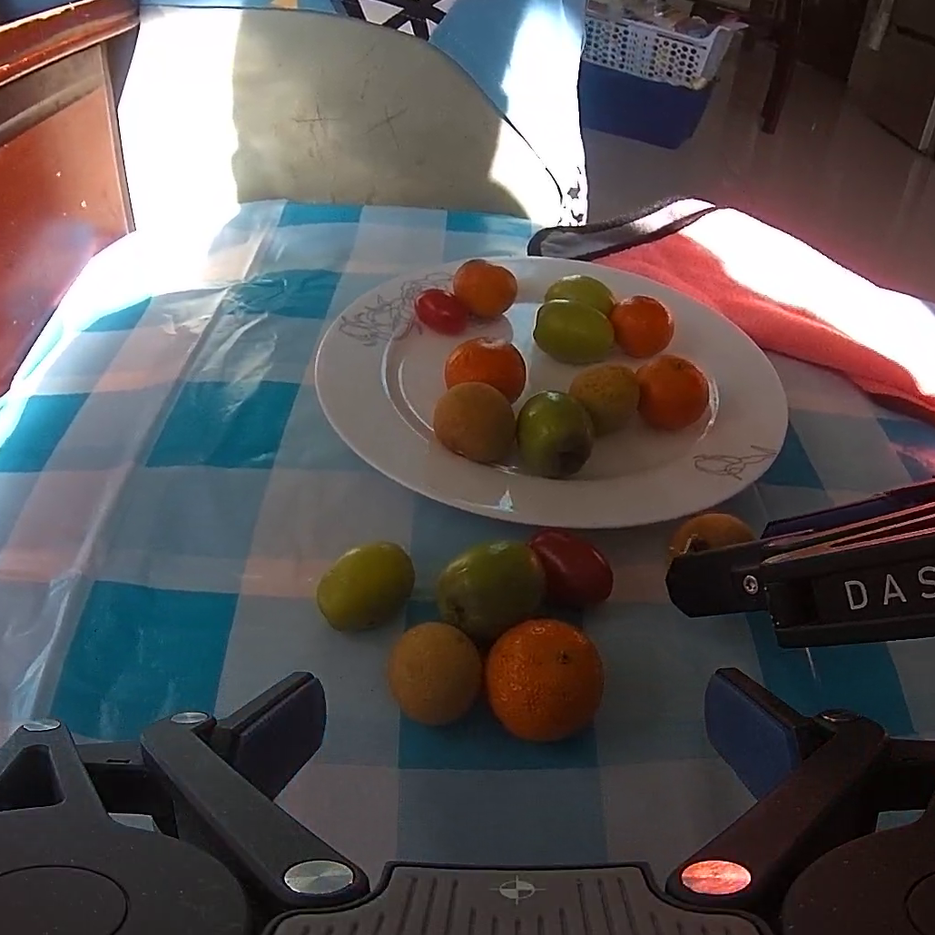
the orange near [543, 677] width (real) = 1.2 inches.
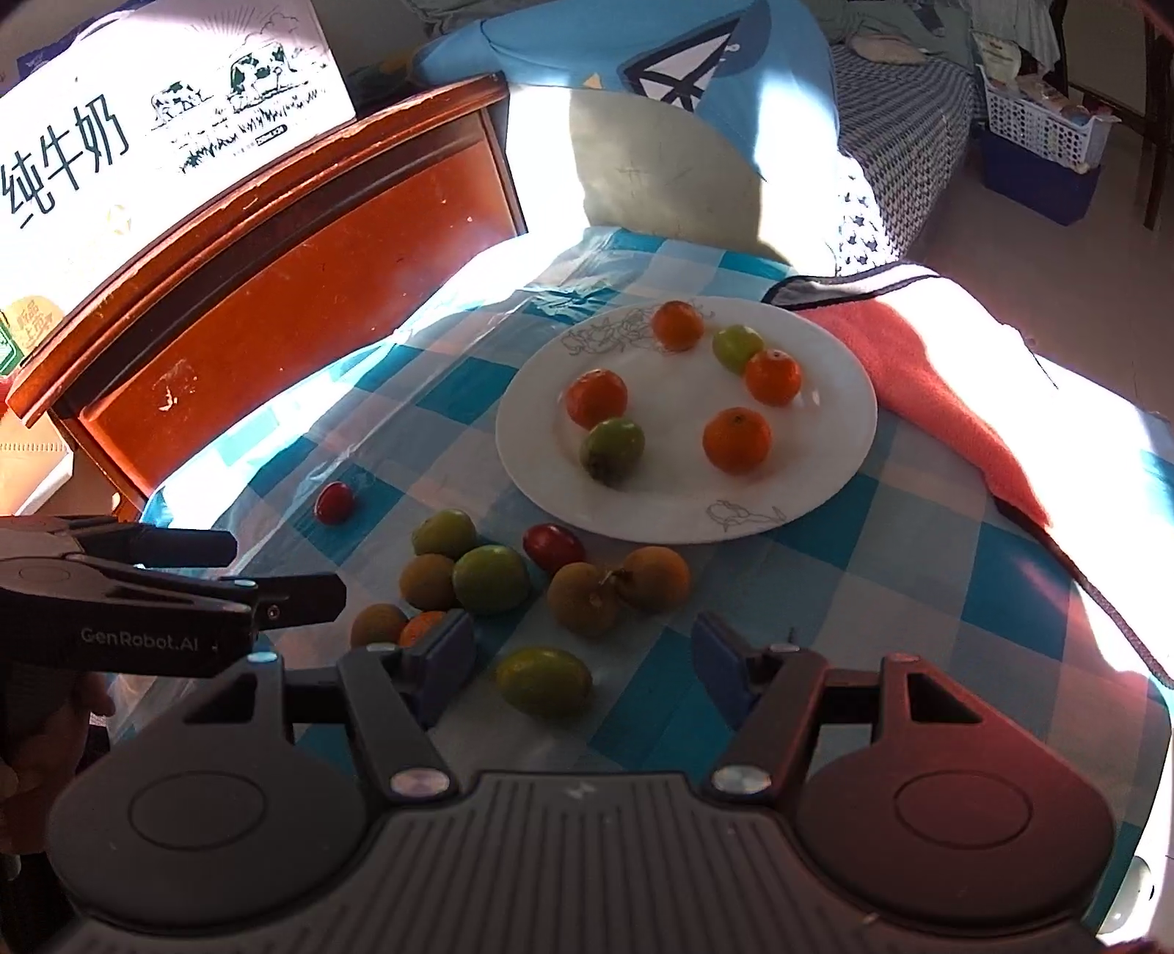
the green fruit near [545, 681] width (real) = 1.5 inches.
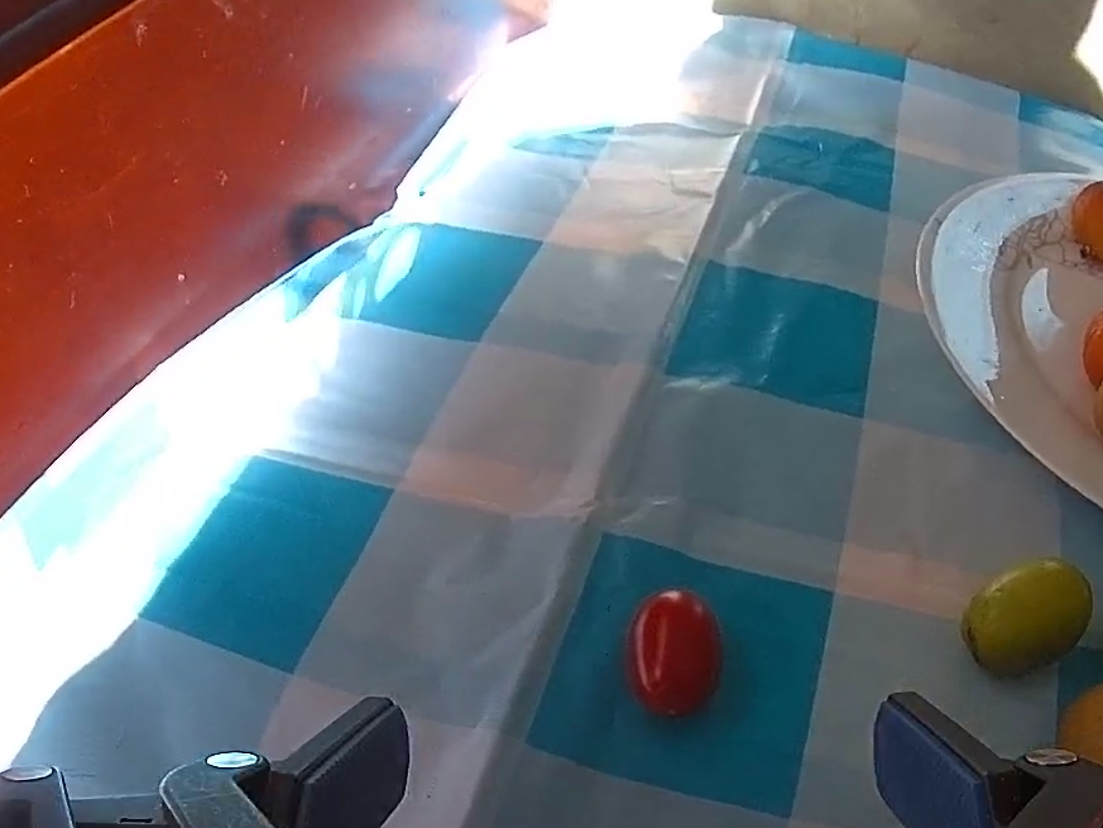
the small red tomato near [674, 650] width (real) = 0.8 inches.
